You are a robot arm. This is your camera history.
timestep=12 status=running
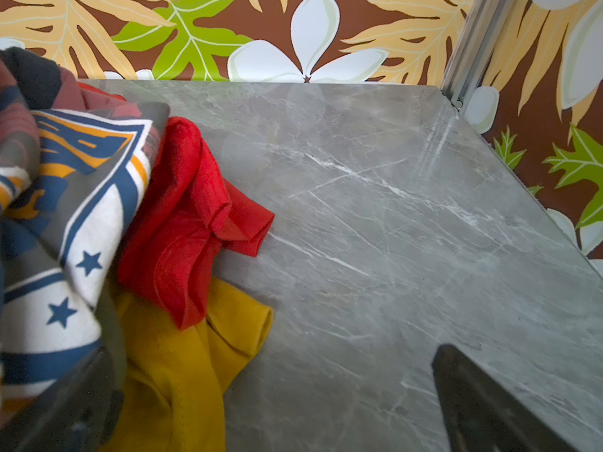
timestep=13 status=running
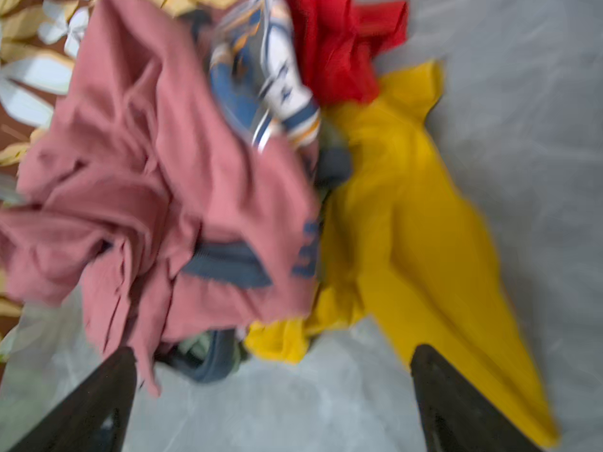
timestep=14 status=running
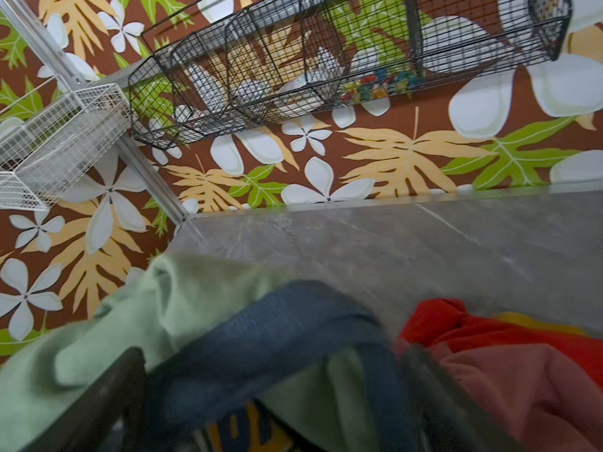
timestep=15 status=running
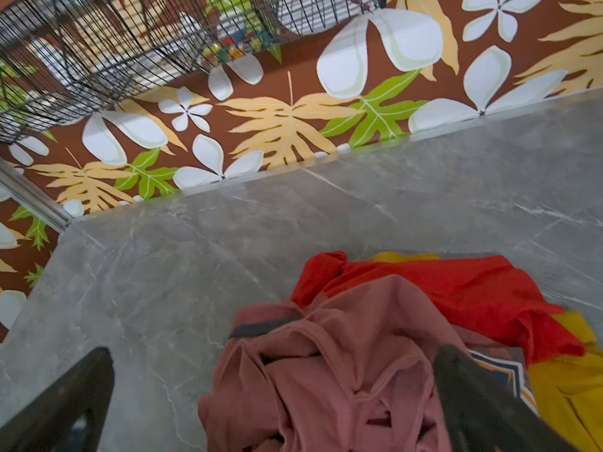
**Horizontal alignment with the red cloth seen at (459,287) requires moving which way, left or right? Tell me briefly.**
Right!

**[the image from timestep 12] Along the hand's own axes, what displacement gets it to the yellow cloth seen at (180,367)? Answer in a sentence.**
Move 1.5 inches to the left, 1.7 inches down and 1.2 inches forward.

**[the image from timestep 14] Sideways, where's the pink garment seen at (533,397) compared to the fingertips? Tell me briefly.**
Probably 7.8 inches to the right.

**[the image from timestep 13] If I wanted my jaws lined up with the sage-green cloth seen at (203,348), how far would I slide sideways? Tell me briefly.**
Something like 1.9 inches to the left.

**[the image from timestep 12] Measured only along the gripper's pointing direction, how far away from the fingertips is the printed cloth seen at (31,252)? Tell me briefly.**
Around 0.6 inches to go.

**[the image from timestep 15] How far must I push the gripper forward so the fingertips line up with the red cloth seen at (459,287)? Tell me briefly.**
Roughly 7.4 inches ahead of the tips.

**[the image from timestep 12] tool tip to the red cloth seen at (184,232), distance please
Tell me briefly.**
My estimate: 3.3 inches.

